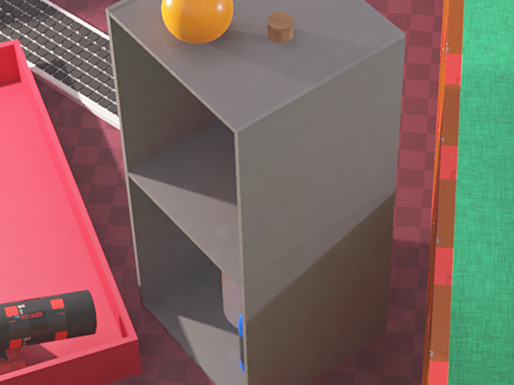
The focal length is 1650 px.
What distance is the cylinder at pixel column 280, row 27 from the camera at? -> 179 centimeters, roughly.
What distance is point column 128, row 22 from the camera at? -> 183 centimeters, roughly.
What distance is point column 492, row 53 from the camera at? -> 372 centimeters, roughly.
What distance is point column 228, row 262 from the camera at? -> 194 centimeters, roughly.
What distance is point column 136, row 111 from the camera at? -> 198 centimeters, roughly.
What distance is point column 303, row 23 from the camera at? -> 182 centimeters, roughly.
